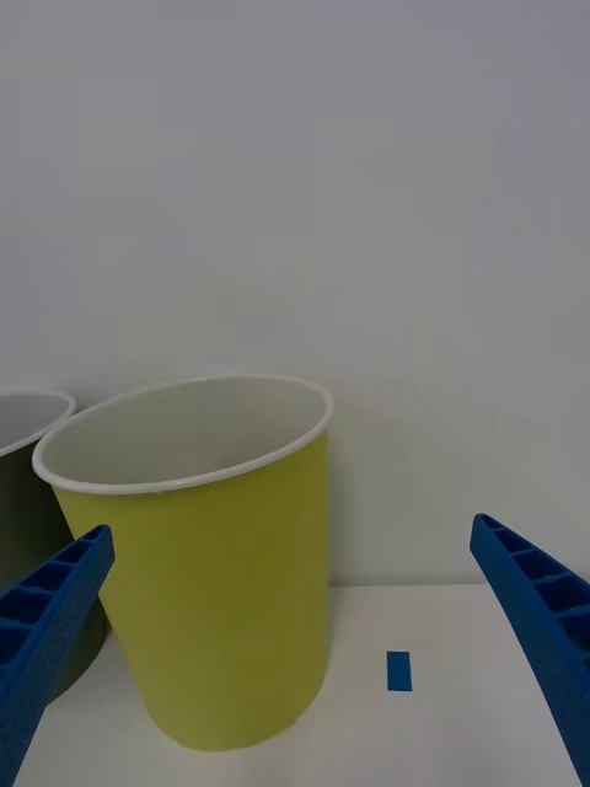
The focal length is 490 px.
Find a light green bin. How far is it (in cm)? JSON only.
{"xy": [208, 578], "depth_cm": 28.1}
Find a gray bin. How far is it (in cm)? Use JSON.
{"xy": [25, 493], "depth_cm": 34.2}
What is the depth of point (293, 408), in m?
0.403
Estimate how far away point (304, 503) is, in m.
0.304
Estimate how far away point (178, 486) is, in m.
0.248
